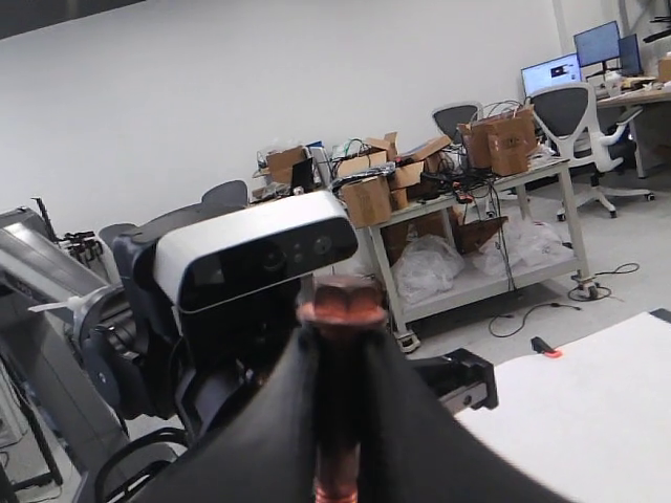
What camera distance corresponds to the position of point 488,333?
2.406m

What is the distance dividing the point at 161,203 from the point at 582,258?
278.0 cm

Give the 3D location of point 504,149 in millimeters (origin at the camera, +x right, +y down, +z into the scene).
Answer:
(773, -373, 2419)

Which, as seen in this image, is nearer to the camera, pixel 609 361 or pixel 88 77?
pixel 609 361

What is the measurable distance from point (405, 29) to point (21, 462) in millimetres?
3570

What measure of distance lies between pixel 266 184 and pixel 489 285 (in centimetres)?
186.4

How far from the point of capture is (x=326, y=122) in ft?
12.761

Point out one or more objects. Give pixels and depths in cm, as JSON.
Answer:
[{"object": "copper bolt", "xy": [338, 315], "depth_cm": 10.3}]

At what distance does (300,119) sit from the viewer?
382.2 cm

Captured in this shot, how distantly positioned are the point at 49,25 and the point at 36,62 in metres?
0.262

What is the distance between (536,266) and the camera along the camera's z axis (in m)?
2.501

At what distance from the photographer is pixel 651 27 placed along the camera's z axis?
4.284 meters

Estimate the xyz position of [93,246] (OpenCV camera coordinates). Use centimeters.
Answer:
(-175.8, 12.9, 369.0)

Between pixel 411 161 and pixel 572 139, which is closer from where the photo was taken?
pixel 411 161

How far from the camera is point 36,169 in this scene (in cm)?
359.5

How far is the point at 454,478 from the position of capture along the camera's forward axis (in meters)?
0.066

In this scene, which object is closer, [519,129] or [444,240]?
[519,129]

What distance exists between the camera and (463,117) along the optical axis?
4055 mm
